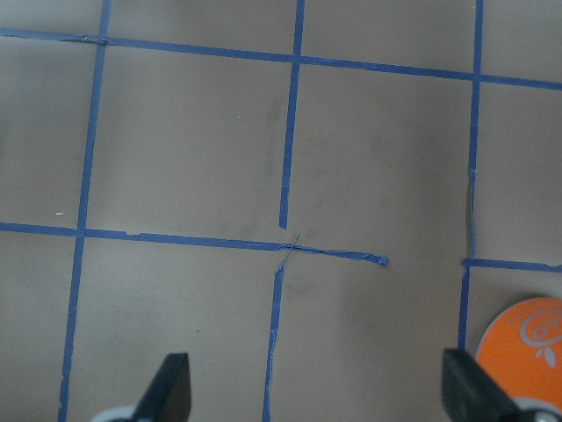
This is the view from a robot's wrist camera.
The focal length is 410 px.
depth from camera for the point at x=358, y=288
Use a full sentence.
The point at x=358, y=288 lies at roughly 51.1 centimeters from the camera.

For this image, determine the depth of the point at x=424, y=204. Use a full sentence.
The camera's distance to the point at x=424, y=204 comes out to 51.9 centimeters.

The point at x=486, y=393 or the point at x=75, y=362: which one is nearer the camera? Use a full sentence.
Comparing the point at x=486, y=393 with the point at x=75, y=362, the nearer to the camera is the point at x=486, y=393.

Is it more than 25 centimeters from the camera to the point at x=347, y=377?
yes

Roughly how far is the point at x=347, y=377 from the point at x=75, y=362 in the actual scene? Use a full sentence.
The estimated distance from the point at x=75, y=362 to the point at x=347, y=377 is 33.0 centimeters.

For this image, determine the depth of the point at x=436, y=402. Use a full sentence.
The point at x=436, y=402 is at a depth of 51.1 centimeters.

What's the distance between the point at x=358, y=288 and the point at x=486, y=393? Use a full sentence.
The actual distance between the point at x=358, y=288 and the point at x=486, y=393 is close to 40.1 centimeters.

